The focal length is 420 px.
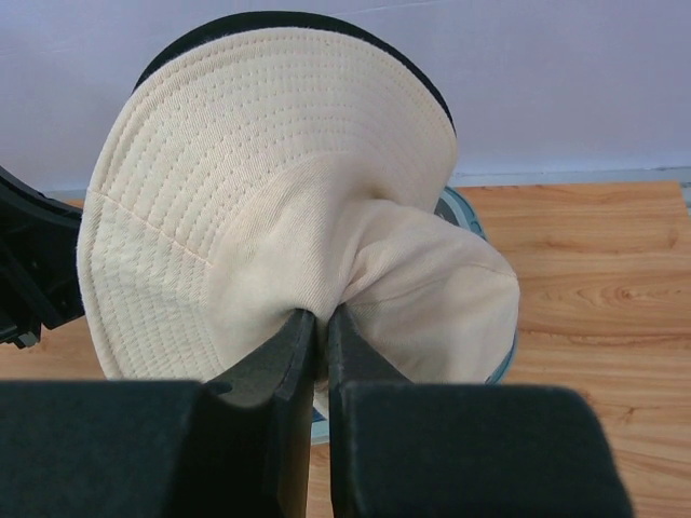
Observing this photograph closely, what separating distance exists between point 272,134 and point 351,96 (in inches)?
1.51

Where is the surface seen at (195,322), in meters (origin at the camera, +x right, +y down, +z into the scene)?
(-0.056, 0.025, 0.161)

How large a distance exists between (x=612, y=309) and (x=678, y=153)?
8.98 inches

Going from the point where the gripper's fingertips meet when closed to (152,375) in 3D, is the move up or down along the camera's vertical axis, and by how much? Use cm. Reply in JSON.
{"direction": "down", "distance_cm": 2.8}

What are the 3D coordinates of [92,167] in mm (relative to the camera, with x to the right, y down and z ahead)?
(-397, -140, 660)

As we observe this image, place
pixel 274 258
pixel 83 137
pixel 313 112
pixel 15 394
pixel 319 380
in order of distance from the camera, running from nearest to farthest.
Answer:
pixel 15 394
pixel 319 380
pixel 274 258
pixel 313 112
pixel 83 137

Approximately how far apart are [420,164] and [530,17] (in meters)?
0.295

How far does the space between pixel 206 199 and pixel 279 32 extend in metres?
0.069

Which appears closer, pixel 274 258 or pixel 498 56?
pixel 274 258

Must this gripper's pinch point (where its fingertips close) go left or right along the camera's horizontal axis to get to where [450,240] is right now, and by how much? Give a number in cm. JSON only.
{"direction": "right", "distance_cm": 4.7}

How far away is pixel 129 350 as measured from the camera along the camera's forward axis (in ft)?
0.544

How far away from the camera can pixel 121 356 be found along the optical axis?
0.166 m

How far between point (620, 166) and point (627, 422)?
32.2 centimetres

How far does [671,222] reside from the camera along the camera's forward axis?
0.481 m

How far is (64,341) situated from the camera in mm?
566

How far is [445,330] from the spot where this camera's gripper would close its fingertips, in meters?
0.046

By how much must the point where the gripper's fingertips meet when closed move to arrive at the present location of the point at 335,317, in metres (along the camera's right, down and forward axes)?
(0.004, -0.001, -0.024)

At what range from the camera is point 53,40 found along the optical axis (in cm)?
46.0

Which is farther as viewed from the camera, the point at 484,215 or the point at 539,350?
the point at 484,215

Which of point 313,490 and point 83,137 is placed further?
point 83,137

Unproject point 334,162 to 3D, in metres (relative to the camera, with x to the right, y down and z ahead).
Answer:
(-0.003, -0.036, 0.163)

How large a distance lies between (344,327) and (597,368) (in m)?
0.416

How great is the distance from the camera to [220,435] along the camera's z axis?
0.041 m

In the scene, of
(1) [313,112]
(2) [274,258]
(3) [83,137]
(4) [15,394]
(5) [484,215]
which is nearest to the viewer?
(4) [15,394]

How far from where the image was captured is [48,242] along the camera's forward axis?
0.236 meters

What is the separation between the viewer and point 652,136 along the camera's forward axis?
491 mm

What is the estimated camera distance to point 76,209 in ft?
0.871
